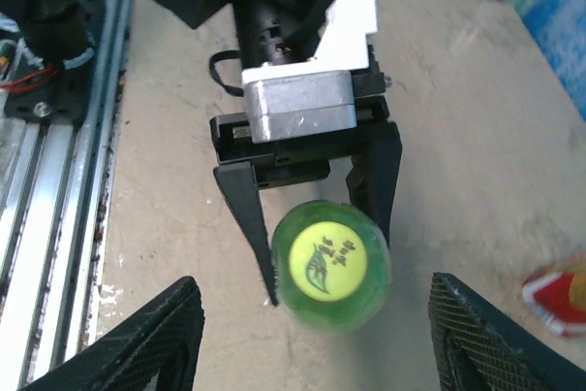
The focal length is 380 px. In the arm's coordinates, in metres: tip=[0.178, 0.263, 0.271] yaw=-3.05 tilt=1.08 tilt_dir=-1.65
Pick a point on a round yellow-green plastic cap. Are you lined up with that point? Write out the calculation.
Round yellow-green plastic cap: pixel (327, 259)
Where the gripper would land, going straight down: (224, 371)
Offset right in the picture ≈ 0.015 m
Offset up in the picture ≈ 0.023 m
Picture right, in the arm's axes = (cos(yaw), sin(yaw)) = (cos(-3.05), sin(-3.05)) = (-0.996, -0.091)
Picture up, in the arm's axes = (-sin(yaw), cos(yaw)) = (0.091, -0.996)
Move = offset right * picture right + offset up * picture up = 0.015 * (-0.996, -0.091) + 0.023 * (0.091, -0.996) = (-0.013, -0.024) m
Target = tip + move = (0.178, 0.263) + (-0.013, -0.024) = (0.165, 0.239) m
Distance to move = sqrt((-0.013)^2 + (-0.024)^2) = 0.027 m
Lined up (within 0.02 m)? 0.027 >= 0.02, so no
